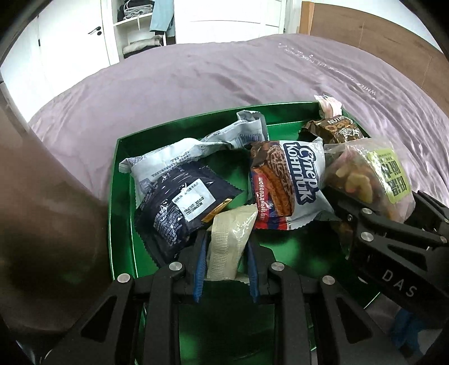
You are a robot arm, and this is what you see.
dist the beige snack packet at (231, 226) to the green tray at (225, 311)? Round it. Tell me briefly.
Roughly 2 inches in a straight line.
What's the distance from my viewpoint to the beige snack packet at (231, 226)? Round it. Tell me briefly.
It's 4 inches away.
